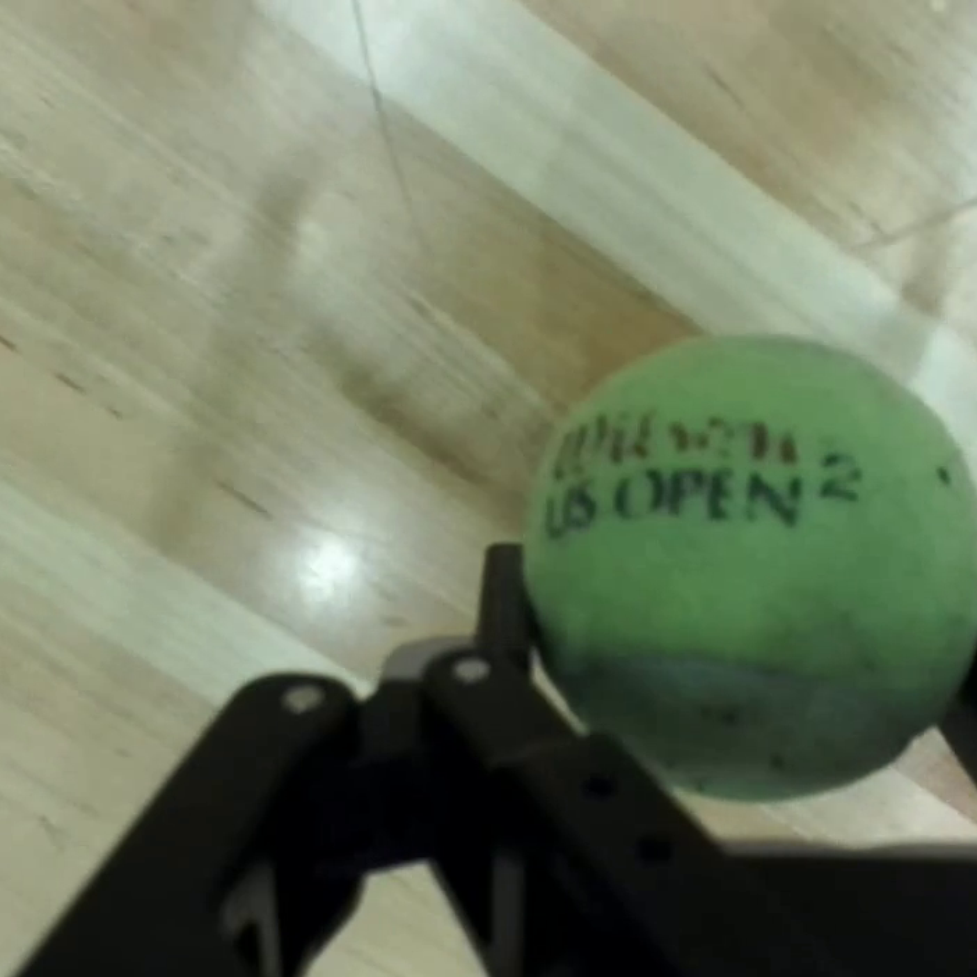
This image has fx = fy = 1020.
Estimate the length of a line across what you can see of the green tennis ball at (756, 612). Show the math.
Real size ≈ 6.0 cm
Endpoints: (756, 337), (756, 798)
Apparent size = 798 - 337 = 461 px
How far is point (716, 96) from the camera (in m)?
0.184
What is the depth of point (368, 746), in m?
0.113
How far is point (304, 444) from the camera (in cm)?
21.3
